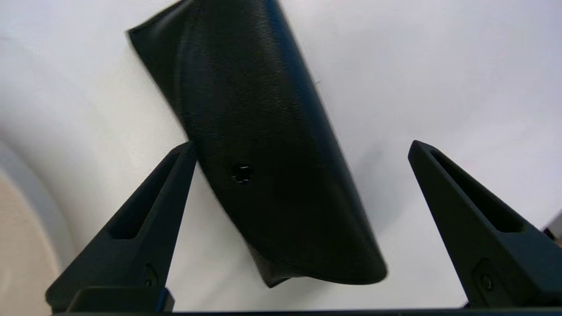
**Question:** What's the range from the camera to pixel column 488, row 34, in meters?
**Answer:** 0.168m, roughly.

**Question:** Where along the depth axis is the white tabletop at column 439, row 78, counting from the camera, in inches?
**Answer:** It's about 6.7in away.

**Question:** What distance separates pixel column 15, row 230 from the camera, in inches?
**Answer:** It's 5.8in away.

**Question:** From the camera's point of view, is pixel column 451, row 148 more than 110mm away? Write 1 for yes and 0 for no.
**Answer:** 1

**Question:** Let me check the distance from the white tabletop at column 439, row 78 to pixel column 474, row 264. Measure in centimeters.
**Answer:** I'd say 12.6cm.

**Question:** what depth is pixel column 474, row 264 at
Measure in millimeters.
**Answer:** It's about 81mm away.

